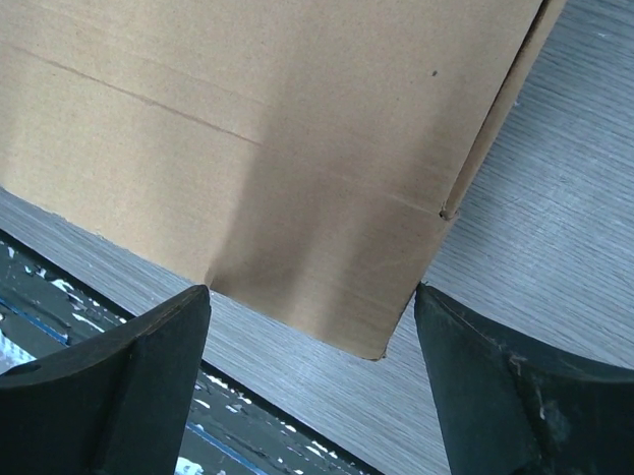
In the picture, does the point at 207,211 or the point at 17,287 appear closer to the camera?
the point at 207,211

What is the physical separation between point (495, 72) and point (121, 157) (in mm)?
129

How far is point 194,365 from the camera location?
0.131 m

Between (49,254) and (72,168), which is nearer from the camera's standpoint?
(72,168)

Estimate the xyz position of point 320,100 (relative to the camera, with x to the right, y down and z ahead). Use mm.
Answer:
(1, -43, 125)

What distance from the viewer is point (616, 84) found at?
0.154 meters

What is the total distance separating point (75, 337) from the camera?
0.326 meters

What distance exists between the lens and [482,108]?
0.114 metres

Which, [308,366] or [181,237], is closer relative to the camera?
[181,237]

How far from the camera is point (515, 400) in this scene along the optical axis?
74mm

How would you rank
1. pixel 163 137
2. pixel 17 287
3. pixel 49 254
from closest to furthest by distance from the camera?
pixel 163 137, pixel 49 254, pixel 17 287

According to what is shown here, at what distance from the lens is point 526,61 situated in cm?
10.9

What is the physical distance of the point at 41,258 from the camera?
1.011 feet

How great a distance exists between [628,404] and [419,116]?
0.297 feet

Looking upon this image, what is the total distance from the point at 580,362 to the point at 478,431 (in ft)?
0.094

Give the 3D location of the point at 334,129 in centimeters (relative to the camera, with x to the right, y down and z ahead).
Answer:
(0.5, -3.4, 12.6)

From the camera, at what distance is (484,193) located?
0.602 feet

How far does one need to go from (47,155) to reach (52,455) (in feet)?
0.430

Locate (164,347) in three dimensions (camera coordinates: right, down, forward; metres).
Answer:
(-0.041, 0.029, 0.105)

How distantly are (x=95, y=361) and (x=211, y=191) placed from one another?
0.077 meters

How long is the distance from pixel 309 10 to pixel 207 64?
0.038 metres

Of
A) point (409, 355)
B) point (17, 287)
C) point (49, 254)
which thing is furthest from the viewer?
point (17, 287)

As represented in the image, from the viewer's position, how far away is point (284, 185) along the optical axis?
0.135 metres
